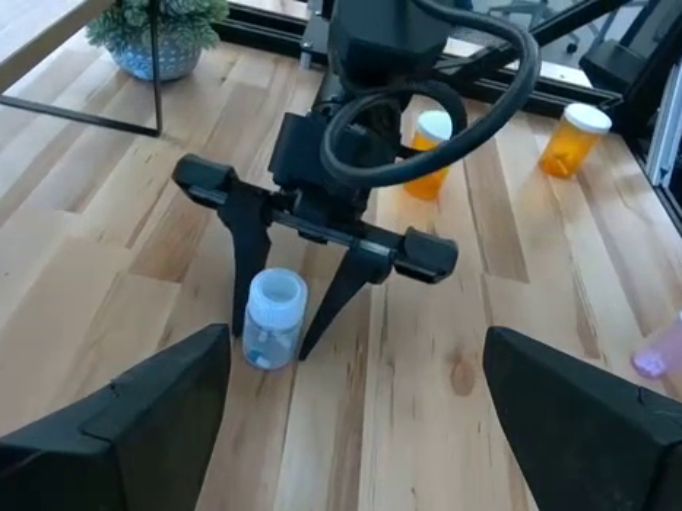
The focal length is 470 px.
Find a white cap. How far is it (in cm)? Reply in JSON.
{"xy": [278, 300], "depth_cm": 27.3}
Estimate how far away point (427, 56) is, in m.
0.23
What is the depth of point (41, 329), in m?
0.29
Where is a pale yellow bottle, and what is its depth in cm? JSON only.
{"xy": [586, 123], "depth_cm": 47.1}
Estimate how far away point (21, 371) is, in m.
0.27
